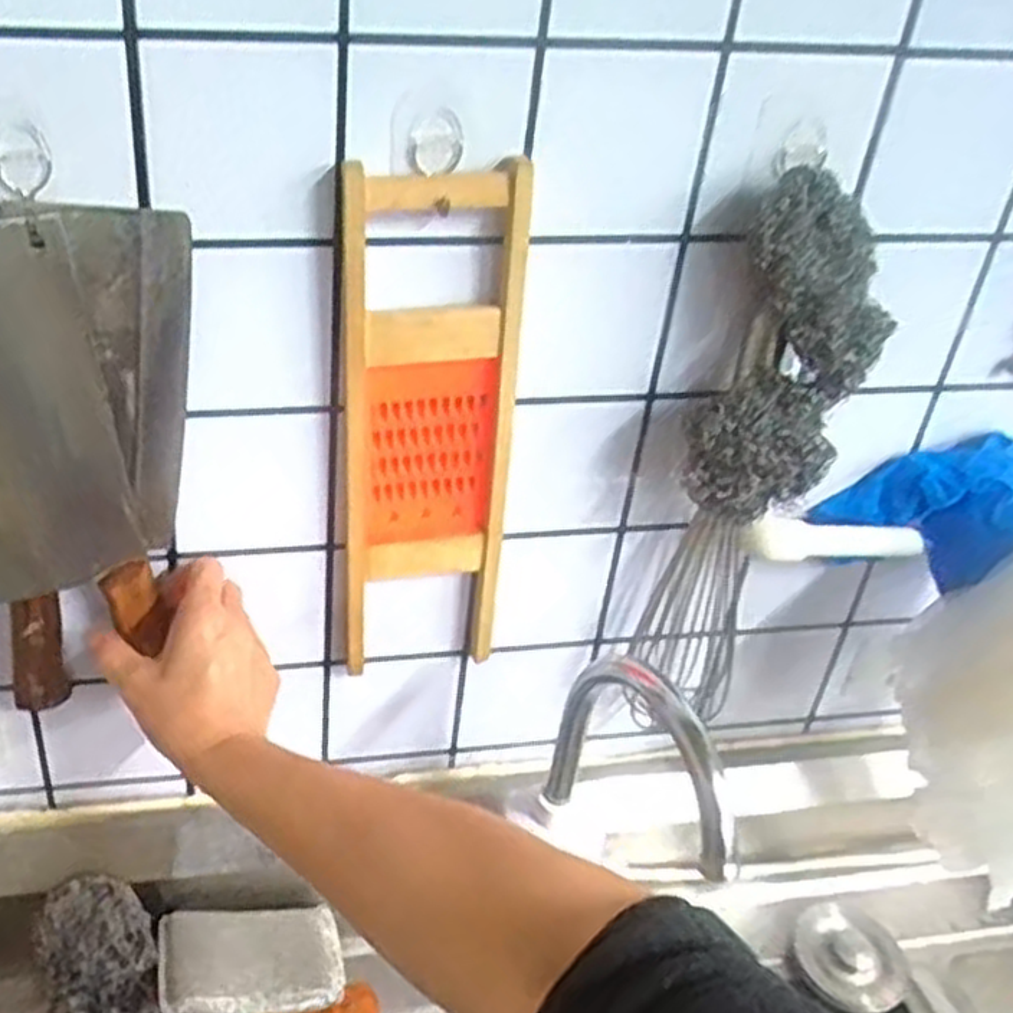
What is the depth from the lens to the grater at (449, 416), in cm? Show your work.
Opposite edges: (475, 170), (475, 662)
Actual size parallel to the image plane ≈ 29.5 cm
Size in the image = 662 - 170 = 492 px
Focal length ≈ 1010 px
Depth = focal length × actual size / size in the image = 1010 × 29.5 / 492 = 60.6 cm
